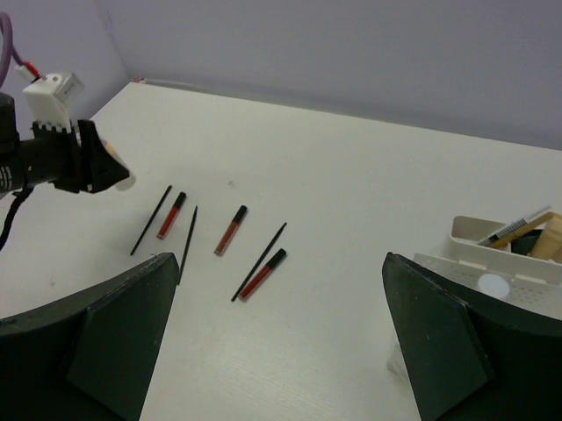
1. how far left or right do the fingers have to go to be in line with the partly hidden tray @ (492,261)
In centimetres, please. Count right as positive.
24.2
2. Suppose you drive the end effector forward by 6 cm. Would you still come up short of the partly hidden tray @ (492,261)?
yes
